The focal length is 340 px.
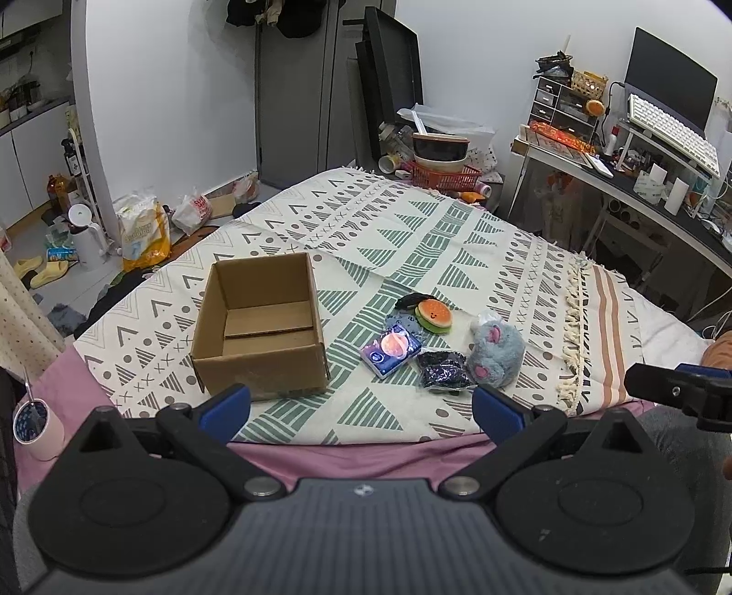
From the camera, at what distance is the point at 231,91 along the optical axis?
1312 millimetres

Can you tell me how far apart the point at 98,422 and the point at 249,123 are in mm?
1816

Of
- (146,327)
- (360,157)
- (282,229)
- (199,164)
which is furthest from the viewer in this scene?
(199,164)

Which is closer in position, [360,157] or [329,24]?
[360,157]

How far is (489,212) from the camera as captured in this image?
0.89 m

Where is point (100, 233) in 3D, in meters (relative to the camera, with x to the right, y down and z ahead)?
(-1.098, -0.301, 1.096)

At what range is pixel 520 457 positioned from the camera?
0.07m

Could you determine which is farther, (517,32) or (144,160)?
(144,160)

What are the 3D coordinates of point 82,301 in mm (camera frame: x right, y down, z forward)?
(-1104, -16, 1008)

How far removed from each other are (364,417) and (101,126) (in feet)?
4.43

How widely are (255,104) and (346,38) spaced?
63.6cm

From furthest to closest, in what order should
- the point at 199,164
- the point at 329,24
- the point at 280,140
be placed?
the point at 280,140 → the point at 199,164 → the point at 329,24

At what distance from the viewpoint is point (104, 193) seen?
1052 millimetres

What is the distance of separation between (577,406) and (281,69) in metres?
1.69

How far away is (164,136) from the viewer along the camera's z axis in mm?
1130

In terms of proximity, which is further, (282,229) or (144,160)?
(144,160)

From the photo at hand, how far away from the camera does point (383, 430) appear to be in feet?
1.21

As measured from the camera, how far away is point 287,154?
5.217ft

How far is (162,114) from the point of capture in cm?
106.7

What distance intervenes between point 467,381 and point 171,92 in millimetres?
1487

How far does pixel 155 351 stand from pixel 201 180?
1.27 metres

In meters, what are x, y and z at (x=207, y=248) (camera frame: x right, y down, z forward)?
(-0.304, -0.112, 0.616)

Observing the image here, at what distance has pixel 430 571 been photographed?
0.04m
